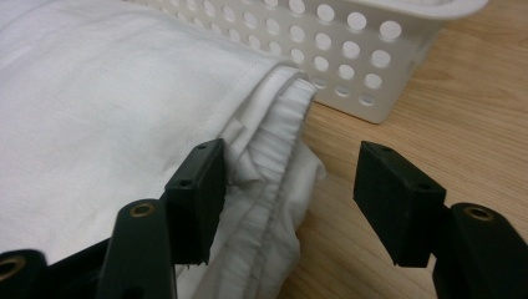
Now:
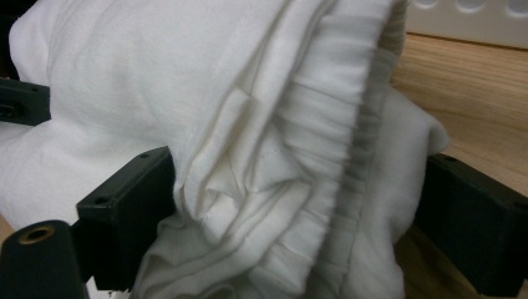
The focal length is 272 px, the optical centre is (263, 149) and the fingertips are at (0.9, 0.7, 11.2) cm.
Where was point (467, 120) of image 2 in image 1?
[340, 162]
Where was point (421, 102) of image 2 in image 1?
[315, 149]
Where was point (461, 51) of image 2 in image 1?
[339, 118]
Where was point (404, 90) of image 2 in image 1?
[305, 138]
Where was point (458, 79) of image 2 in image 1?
[337, 135]
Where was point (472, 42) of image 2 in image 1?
[346, 114]
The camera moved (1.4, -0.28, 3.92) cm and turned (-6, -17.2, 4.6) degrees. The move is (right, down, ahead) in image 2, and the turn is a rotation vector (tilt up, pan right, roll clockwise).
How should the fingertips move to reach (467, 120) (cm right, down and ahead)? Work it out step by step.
Same point in image 1: (340, 162)
Lens distortion: small, but there's too little parallax to triangulate reliably
Depth ≈ 10.2 cm
Right of the camera = (x − centre x) × depth ÷ focal length = (467 − 263) × 10.2 ÷ 272 = 7.6 cm
Down from the camera = (y − centre y) × depth ÷ focal length = (120 − 149) × 10.2 ÷ 272 = -1.1 cm
From the fingertips = (right, down, depth) − fingertips = (7.6, -1.1, 10.2) − (0.9, 0.7, 11.2) = (6.7, -1.8, -1.0) cm
Between the fingers? no
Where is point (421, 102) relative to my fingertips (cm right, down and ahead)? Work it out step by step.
Same point in image 1: (315, 149)
Lens distortion: small, but there's too little parallax to triangulate reliably
Depth ≈ 11.2 cm
Right of the camera = (x − centre x) × depth ÷ focal length = (421 − 263) × 11.2 ÷ 272 = 6.5 cm
Down from the camera = (y − centre y) × depth ÷ focal length = (102 − 149) × 11.2 ÷ 272 = -1.9 cm
From the fingertips = (right, down, depth) − fingertips = (6.5, -1.9, 11.2) − (0.9, 0.7, 11.2) = (5.6, -2.6, 0.0) cm
Between the fingers? no
